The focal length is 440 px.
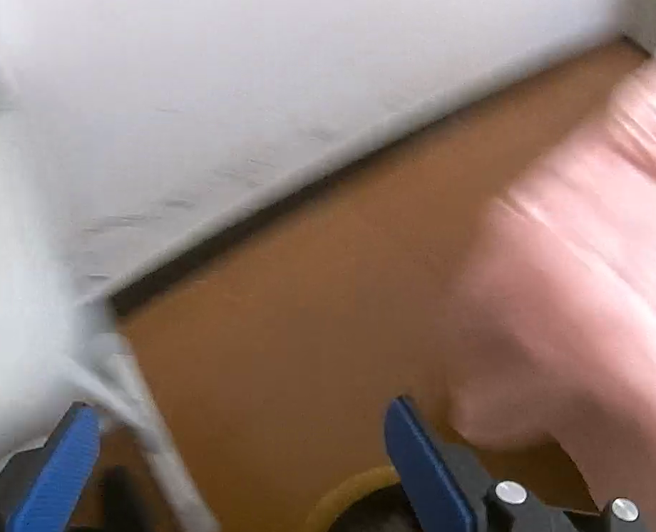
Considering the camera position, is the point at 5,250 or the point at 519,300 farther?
the point at 519,300

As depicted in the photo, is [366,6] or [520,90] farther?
[520,90]

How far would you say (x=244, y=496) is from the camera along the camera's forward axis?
695mm

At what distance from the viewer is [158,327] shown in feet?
3.066

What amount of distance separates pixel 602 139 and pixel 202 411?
89.0 centimetres

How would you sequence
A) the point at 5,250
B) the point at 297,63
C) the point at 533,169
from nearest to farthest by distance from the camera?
the point at 5,250 < the point at 297,63 < the point at 533,169

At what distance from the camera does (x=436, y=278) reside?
3.204 feet

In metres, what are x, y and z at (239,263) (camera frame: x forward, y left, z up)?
(1.038, 0.211, 0.006)

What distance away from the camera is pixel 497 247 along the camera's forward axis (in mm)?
496

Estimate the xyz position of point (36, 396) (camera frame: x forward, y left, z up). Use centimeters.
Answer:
(15.1, 12.3, -5.6)

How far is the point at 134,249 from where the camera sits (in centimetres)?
88.7

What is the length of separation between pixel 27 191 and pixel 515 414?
540 mm

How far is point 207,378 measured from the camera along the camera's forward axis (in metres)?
0.850

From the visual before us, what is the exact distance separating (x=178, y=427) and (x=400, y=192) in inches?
31.64

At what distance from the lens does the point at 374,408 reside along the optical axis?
0.795 m

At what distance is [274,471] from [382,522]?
0.228m

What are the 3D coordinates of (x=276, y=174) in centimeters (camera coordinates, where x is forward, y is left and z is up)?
(102.4, 11.9, 22.0)

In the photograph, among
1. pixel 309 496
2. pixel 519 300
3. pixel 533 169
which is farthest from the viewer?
pixel 533 169

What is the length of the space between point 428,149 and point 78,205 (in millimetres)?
984

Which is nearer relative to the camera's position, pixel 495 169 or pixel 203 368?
pixel 203 368

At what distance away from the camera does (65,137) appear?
632 millimetres

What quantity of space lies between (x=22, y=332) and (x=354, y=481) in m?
0.441

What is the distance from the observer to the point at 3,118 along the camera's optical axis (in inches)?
13.27
